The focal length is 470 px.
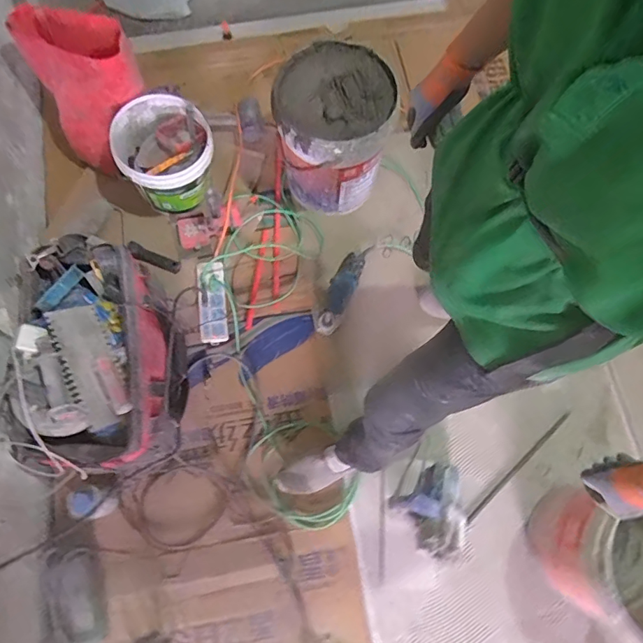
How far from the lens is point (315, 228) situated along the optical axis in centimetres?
139.3

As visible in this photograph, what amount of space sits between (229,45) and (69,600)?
1.613m

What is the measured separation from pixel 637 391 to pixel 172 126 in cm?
139.0

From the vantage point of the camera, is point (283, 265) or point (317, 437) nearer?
point (317, 437)

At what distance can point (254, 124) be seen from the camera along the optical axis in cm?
142.8

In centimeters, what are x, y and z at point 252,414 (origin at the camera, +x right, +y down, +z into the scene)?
(-18.4, 24.7, 125.1)

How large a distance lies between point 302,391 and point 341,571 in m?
0.447

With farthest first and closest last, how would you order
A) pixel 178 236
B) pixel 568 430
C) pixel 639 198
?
pixel 178 236 > pixel 568 430 > pixel 639 198

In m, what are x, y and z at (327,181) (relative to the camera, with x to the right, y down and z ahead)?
(0.015, -0.359, 1.202)

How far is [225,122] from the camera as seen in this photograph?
1.425 meters

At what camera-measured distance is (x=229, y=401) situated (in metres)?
1.254

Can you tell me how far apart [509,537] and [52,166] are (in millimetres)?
1699

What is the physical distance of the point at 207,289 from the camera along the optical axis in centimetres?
129.2

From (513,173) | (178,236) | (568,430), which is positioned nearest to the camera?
(513,173)

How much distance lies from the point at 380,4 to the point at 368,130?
2.753 ft

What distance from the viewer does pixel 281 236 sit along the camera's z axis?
137.4 cm

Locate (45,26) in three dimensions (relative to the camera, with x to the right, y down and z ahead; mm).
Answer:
(-683, -730, 1160)

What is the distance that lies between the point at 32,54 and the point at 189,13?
0.654 m

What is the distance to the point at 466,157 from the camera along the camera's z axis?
0.563 metres

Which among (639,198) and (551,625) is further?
(551,625)

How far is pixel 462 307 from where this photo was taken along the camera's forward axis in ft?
1.879

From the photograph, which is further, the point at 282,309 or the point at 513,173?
the point at 282,309

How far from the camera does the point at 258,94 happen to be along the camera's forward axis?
4.725 ft
